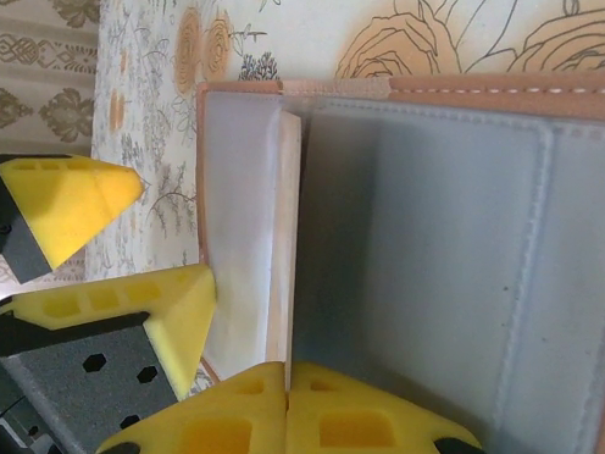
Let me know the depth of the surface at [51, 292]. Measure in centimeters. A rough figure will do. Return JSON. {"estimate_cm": 14}
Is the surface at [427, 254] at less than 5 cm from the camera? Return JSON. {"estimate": false}
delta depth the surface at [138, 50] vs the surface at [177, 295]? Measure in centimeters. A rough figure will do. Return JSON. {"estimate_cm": 17}
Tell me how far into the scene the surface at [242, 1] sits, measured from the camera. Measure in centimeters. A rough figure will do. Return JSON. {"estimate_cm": 16}
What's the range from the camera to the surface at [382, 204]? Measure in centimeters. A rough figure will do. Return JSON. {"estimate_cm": 9}
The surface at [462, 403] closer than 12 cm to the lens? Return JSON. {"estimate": true}
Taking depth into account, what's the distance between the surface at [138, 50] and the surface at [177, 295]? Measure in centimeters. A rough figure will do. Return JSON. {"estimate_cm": 23}
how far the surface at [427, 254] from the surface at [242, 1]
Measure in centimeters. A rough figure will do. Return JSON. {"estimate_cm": 12}
